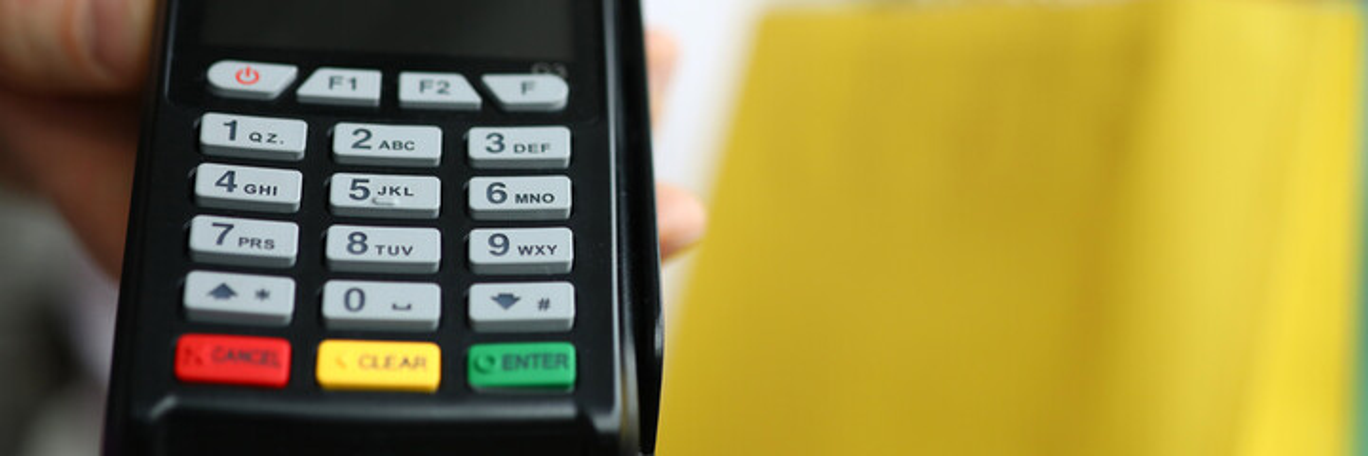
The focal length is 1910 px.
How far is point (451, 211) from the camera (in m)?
0.292
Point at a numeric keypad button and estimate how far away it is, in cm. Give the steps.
Position in the image: (380, 304)
Endpoints: (323, 304), (439, 306)
Apparent span = sqrt((439 - 323)^2 + (306 - 304)^2) = 116 px
Real span ≈ 1.7 cm
Depth = focal length * real span / apparent span = 1910 * 1.7 / 116 = 28.0 cm
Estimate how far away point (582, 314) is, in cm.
28.1
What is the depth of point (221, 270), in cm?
27.6
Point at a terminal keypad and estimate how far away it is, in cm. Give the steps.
Position in the image: (380, 232)
Endpoints: (187, 228), (574, 240)
Apparent span = sqrt((574 - 187)^2 + (240 - 228)^2) = 387 px
Real span ≈ 5.8 cm
Depth = focal length * real span / apparent span = 1910 * 5.8 / 387 = 28.6 cm
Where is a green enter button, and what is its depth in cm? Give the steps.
Position in the image: (523, 365)
Endpoints: (470, 365), (574, 365)
Apparent span = 574 - 470 = 104 px
Real span ≈ 1.5 cm
Depth = focal length * real span / apparent span = 1910 * 1.5 / 104 = 27.5 cm
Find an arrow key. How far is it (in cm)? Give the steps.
Position in the image: (238, 299)
Endpoints: (185, 295), (293, 303)
Apparent span = sqrt((293 - 185)^2 + (303 - 295)^2) = 108 px
Real span ≈ 1.6 cm
Depth = focal length * real span / apparent span = 1910 * 1.6 / 108 = 28.3 cm
